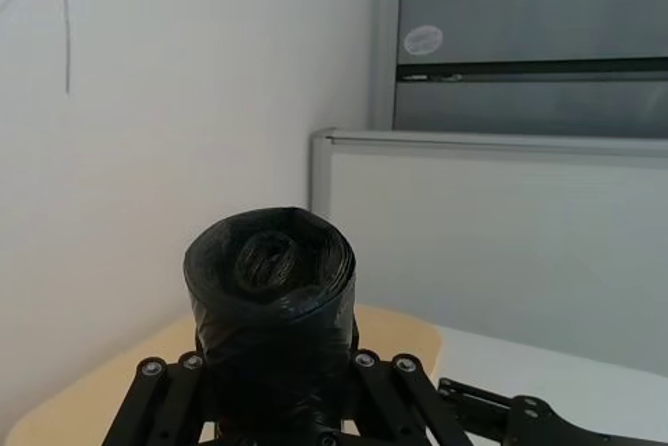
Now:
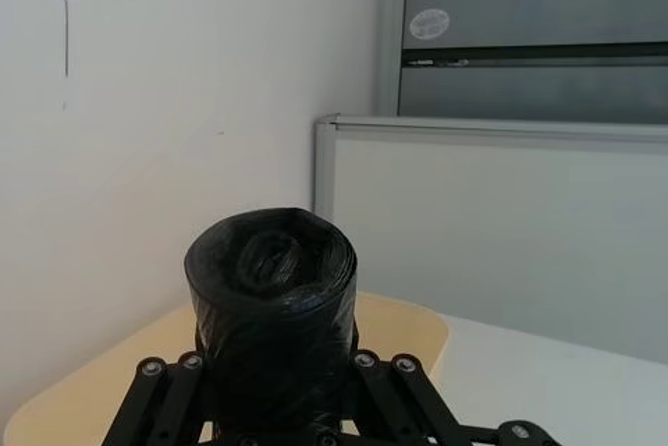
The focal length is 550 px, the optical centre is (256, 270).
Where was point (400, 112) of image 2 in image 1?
[395, 126]
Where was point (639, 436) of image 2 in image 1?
out of view
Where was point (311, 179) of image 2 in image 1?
[307, 192]
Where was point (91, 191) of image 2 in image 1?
[92, 206]
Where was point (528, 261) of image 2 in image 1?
[522, 273]
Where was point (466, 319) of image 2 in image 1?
[462, 331]
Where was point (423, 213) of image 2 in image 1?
[419, 226]
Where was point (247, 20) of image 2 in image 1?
[244, 38]
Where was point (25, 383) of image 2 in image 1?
[26, 395]
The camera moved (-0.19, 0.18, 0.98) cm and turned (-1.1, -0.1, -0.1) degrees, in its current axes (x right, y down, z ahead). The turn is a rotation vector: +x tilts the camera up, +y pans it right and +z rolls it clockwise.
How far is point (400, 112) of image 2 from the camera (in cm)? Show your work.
In image 1: (395, 126)
Lens distortion: small
With the camera's turn undone = (395, 126) rotated by (1.1, 0.1, 0.1) degrees = (397, 115)
Disparity in x = 397 - 400 = -3 px, too small to triangulate
Depth by eye ≈ 97.0 cm
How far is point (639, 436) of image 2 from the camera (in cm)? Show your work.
In image 1: out of view, so can't triangulate
Depth by eye ≈ 52.0 cm
